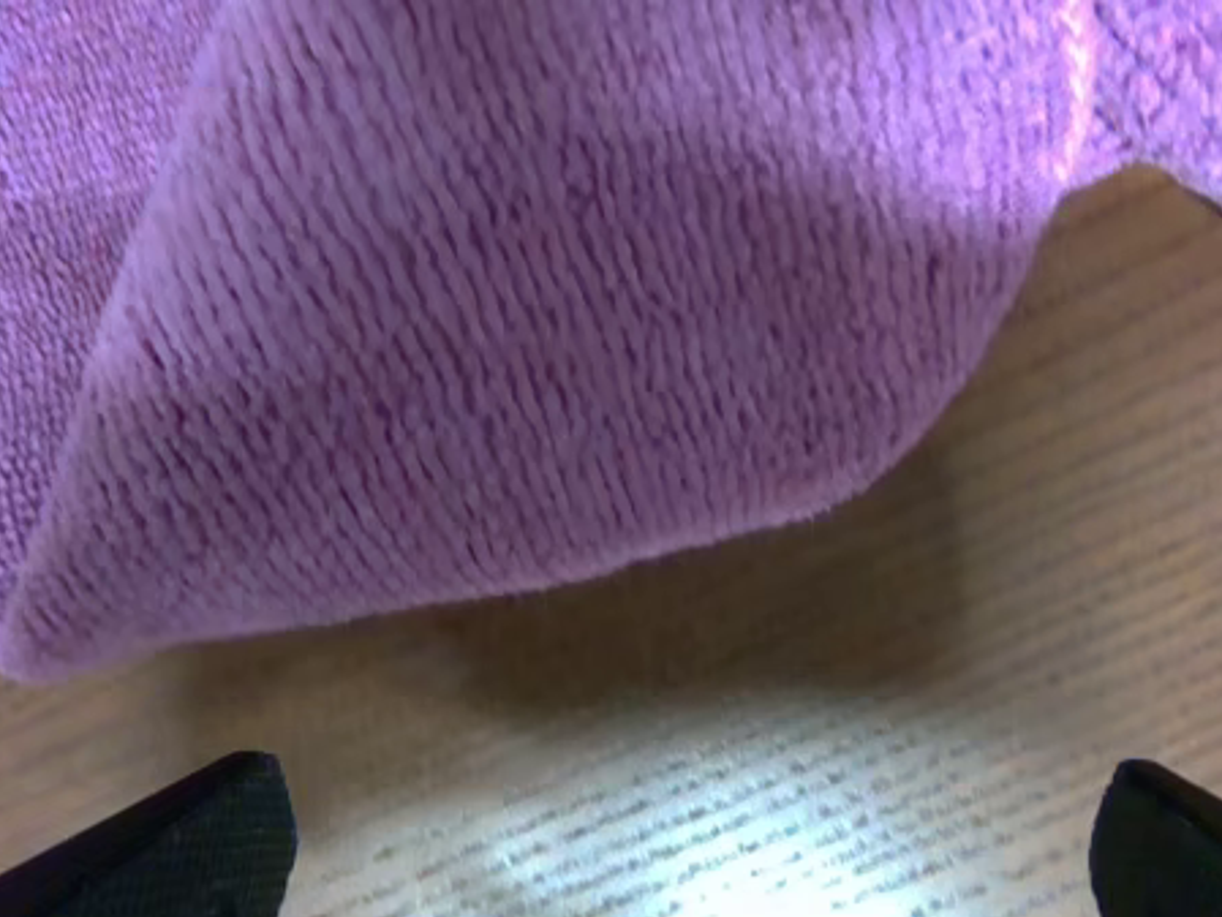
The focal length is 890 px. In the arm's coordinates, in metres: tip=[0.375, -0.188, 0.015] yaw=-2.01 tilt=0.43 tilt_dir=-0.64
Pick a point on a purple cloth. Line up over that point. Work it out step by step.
Purple cloth: at (355, 308)
Going straight down, the gripper lands at: (660, 736)
Error right in the image: about -0.029 m
Error up in the image: about 0.050 m
Image right, in the arm's axes = (cos(yaw), sin(yaw)) = (cos(-2.01), sin(-2.01)) = (-0.425, -0.905)
Image up, in the arm's axes = (-sin(yaw), cos(yaw)) = (0.905, -0.425)
Move = error right * image right + error up * image up = -0.029 * (-0.425, -0.905) + 0.050 * (0.905, -0.425) = (0.058, 0.005) m
Target = tip + move = (0.375, -0.188) + (0.058, 0.005) = (0.433, -0.183) m
Length of the move = sqrt(0.058^2 + 0.005^2) = 0.058 m
Already lined up (within 0.02 m)? 0.058 >= 0.02, so no
